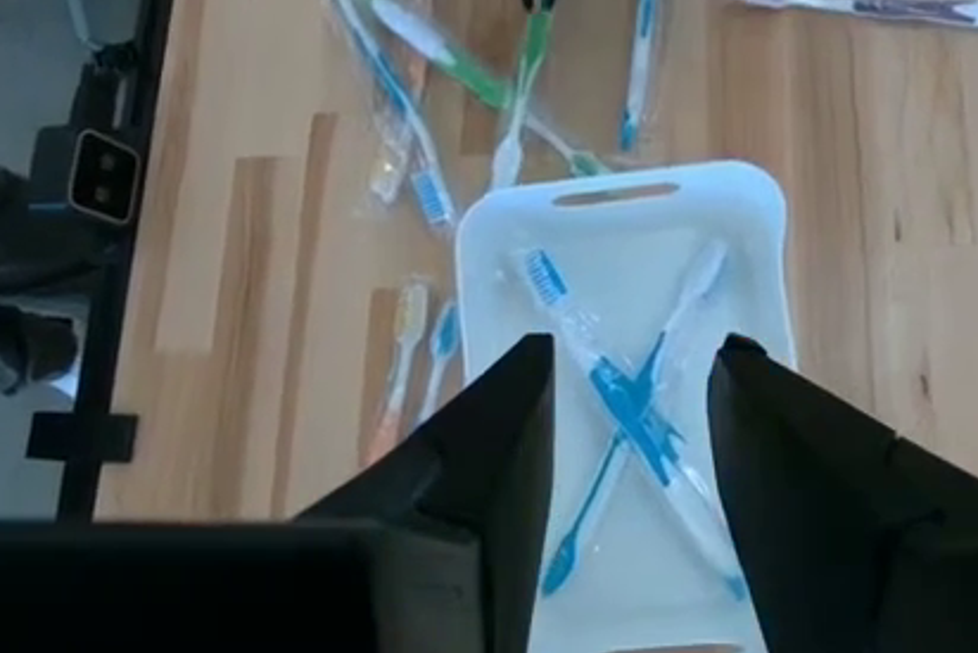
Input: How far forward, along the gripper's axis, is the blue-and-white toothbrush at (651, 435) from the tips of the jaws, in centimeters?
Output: 21.3 cm
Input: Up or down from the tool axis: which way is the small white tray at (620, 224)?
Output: down
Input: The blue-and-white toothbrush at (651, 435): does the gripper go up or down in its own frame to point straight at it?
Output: down
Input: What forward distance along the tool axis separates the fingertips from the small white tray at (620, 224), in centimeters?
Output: 25.5 cm
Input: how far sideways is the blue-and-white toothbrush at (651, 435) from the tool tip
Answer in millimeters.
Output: 32 mm right
